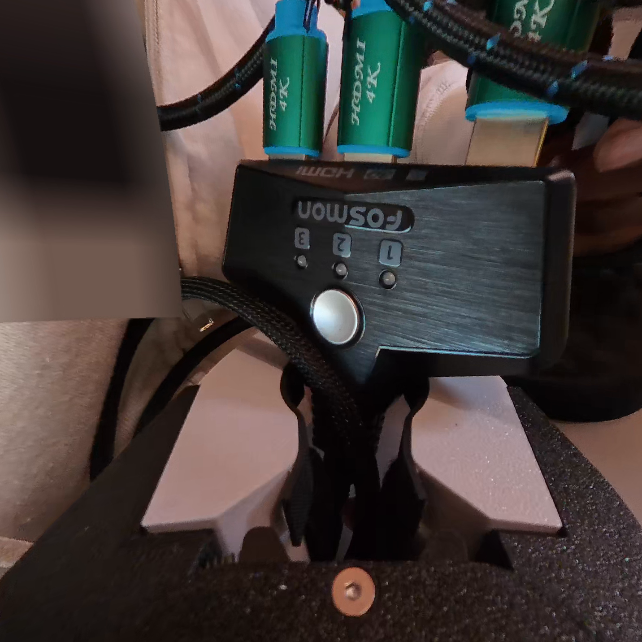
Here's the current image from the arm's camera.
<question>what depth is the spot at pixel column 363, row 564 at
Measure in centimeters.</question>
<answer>5 cm.</answer>
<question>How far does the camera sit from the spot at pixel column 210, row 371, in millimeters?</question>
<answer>100 mm.</answer>
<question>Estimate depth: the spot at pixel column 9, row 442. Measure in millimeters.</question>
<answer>121 mm.</answer>
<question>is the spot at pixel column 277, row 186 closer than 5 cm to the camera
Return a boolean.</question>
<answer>False</answer>
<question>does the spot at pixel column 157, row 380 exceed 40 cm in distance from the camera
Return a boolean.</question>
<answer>False</answer>
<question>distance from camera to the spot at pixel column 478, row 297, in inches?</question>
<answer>3 in.</answer>
